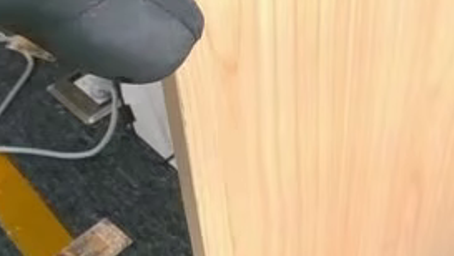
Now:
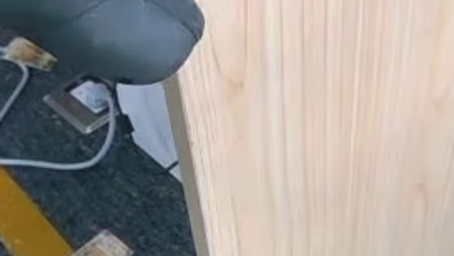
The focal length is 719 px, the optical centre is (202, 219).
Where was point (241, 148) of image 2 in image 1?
[234, 130]
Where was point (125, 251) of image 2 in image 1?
[124, 240]
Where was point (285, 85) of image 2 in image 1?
[278, 69]
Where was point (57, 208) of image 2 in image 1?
[58, 196]
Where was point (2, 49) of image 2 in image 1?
[7, 39]
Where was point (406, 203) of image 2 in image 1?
[399, 193]
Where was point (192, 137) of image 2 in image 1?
[185, 116]
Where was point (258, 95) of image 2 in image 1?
[251, 77]
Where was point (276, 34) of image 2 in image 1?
[270, 17]
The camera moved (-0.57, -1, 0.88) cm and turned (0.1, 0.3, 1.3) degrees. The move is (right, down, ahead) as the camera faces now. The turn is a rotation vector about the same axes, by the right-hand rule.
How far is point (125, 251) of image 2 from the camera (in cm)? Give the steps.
Same point in image 1: (124, 240)
Lens distortion: small
Without the rotation = (124, 240) rotated by (-0.1, -0.3, -1.3) degrees = (121, 243)
Shift in y = 243 - 251 = -8 px, too small to triangulate
Depth by eye ≈ 86.3 cm
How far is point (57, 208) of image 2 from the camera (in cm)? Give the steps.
Same point in image 1: (58, 196)
Lens distortion: small
Without the rotation = (58, 196) rotated by (-0.1, -0.3, -1.3) degrees = (54, 201)
Shift in y = 201 - 208 = -7 px, too small to triangulate
Depth by eye ≈ 91.2 cm
